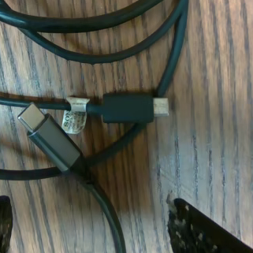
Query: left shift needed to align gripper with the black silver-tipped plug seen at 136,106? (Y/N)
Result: N
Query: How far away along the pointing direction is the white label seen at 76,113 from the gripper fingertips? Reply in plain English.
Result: The white label seen at 76,113: 1.3 inches.
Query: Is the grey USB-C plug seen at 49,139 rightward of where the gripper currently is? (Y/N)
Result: N
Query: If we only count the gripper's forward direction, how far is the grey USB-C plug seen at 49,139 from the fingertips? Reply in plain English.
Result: About 0.8 inches, forward only.
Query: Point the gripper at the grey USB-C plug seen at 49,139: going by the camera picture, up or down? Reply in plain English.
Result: Up.
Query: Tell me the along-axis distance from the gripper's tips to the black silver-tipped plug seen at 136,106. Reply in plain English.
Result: 1.1 inches along the approach axis.
